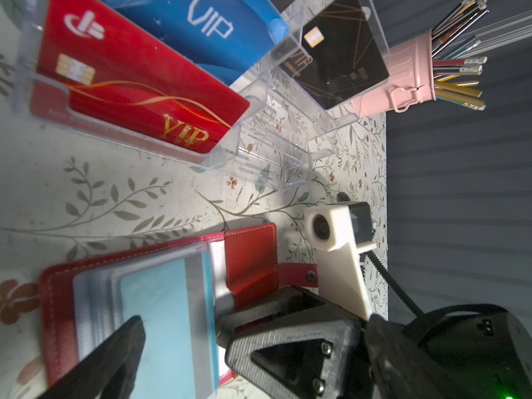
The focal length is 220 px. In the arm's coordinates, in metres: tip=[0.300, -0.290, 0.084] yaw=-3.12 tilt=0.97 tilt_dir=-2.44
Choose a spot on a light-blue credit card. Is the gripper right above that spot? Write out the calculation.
Light-blue credit card: pixel (169, 311)
Where the gripper would land: (173, 296)
Gap right in the picture ≈ -0.002 m
Gap up in the picture ≈ -0.008 m
Picture right, in the arm's axes = (cos(yaw), sin(yaw)) = (cos(-3.12), sin(-3.12)) = (-1.000, -0.022)
Picture up, in the arm's axes = (-sin(yaw), cos(yaw)) = (0.022, -1.000)
Move = gap right × picture right + gap up × picture up = -0.002 × (-1.000, -0.022) + (-0.008) × (0.022, -1.000) = (0.002, 0.008) m
New position = tip + move = (0.300, -0.290) + (0.002, 0.008) = (0.302, -0.282) m
Distance to move = √(0.002² + 0.008²) = 0.008 m
Lined up (within 0.02 m)? 0.008 < 0.02, so yes
